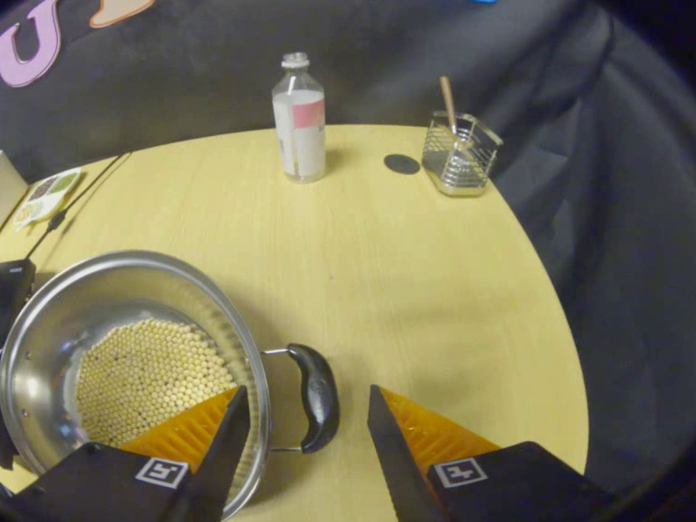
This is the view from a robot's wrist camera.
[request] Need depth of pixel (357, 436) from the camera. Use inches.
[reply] 7.9 in
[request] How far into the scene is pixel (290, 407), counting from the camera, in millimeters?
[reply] 212 mm
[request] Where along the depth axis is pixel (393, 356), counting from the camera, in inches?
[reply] 9.9 in
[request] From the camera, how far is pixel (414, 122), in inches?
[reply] 20.9 in
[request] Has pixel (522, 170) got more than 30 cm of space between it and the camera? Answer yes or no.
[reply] yes
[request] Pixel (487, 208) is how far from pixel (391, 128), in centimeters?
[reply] 27.2 cm
